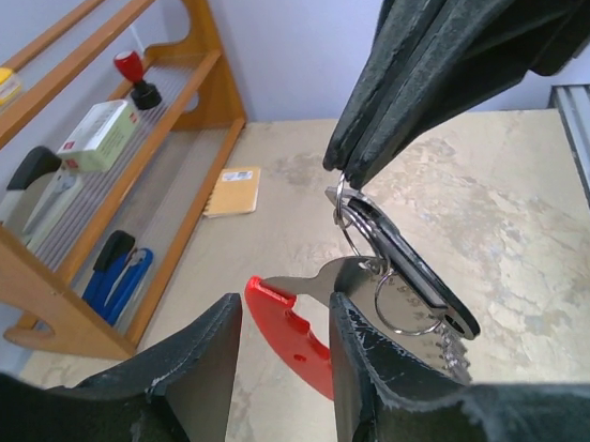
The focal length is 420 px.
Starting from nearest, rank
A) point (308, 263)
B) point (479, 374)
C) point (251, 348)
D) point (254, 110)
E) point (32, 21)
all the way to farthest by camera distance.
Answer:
point (479, 374) < point (251, 348) < point (308, 263) < point (32, 21) < point (254, 110)

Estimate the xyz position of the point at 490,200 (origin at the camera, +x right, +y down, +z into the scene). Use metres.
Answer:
(0.271, -0.028, 0.567)

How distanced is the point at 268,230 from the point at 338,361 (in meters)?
0.505

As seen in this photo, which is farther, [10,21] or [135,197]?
[135,197]

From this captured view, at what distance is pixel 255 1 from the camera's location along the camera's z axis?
0.696 meters

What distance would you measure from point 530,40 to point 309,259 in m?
0.454

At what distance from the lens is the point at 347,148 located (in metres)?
0.098

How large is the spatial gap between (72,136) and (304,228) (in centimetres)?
32.7

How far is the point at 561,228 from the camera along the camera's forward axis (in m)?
0.512

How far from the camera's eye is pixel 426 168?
0.636m

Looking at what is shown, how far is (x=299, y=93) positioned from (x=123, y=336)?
1.758 ft

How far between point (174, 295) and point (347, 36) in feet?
1.636

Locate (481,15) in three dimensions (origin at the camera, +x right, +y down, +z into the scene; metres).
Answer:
(0.038, -0.042, 0.085)

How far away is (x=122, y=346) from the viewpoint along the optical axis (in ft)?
1.582

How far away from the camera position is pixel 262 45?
750 mm

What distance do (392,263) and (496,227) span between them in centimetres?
47.5

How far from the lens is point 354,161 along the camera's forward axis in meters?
0.098

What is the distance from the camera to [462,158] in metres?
0.634

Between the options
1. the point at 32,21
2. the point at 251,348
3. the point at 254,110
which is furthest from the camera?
the point at 254,110

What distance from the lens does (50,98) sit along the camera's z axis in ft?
1.278

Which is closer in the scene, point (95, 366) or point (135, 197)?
point (95, 366)

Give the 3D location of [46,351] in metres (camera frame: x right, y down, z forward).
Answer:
(-0.327, 0.172, 0.547)

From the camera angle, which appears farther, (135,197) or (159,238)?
(135,197)
